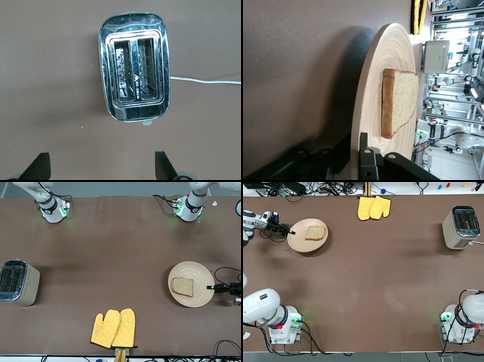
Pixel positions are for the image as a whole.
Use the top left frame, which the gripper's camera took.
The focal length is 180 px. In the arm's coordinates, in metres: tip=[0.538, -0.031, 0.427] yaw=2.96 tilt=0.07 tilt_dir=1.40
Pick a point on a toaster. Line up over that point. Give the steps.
Toaster: at (133, 66)
Spot straight below the gripper: (108, 95)
Error right in the image: about 0.058 m
Error up in the image: about 0.067 m
Image right, in the arm's axes = (cos(yaw), sin(yaw)) = (cos(2.96), sin(2.96)) = (-0.984, 0.181)
Image up, in the arm's axes = (-sin(yaw), cos(yaw)) = (-0.181, -0.984)
Move = error right * image right + error up * image up = 0.058 * (-0.984, 0.181) + 0.067 * (-0.181, -0.984) = (-0.069, -0.055) m
Target = tip + move = (0.538, -0.031) + (-0.069, -0.055) = (0.469, -0.086) m
Distance to move = sqrt((-0.069)^2 + (-0.055)^2) = 0.088 m
Already lined up (within 0.02 m)? 0.088 >= 0.02, so no
